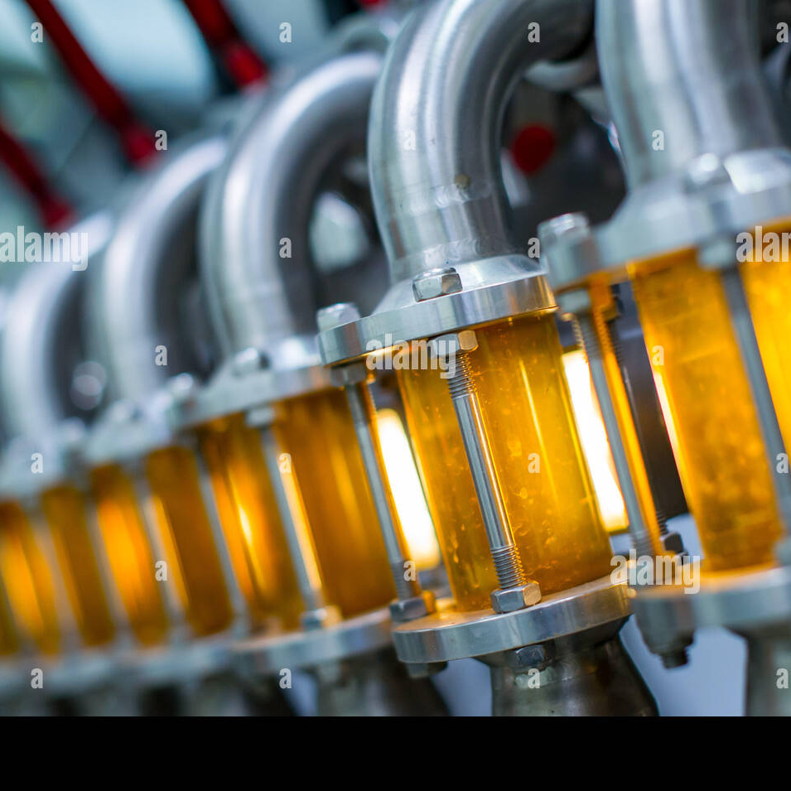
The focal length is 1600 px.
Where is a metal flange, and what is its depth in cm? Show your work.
Position in the image: (511, 625)
Opposite edges: (395, 647), (627, 600)
Size in the image = √((627 − 395)² + (647 − 600)²) = 237 px
True size ≈ 9.6 cm
Depth = focal length × true size / size in the image = 1600 × 9.6 / 237 = 64.8 cm
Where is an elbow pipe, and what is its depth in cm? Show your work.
Position in the image: (280, 205)
Opposite edges: (232, 354), (325, 61)
Size in the image = √((325 − 232)² + (354 − 61)²) = 307 px
True size ≈ 15.1 cm
Depth = focal length × true size / size in the image = 1600 × 15.1 / 307 = 78.7 cm
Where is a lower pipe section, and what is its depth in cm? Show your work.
Position in the image: (571, 679)
Opposite edges: (493, 679), (641, 679)
Size in the image = 641 − 493 = 148 px
True size ≈ 6.2 cm
Depth = focal length × true size / size in the image = 1600 × 6.2 / 148 = 67.0 cm
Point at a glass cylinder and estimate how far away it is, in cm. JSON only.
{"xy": [733, 417], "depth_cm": 58.8}
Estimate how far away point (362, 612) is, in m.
0.768
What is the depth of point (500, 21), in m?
0.665
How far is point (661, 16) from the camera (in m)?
0.592
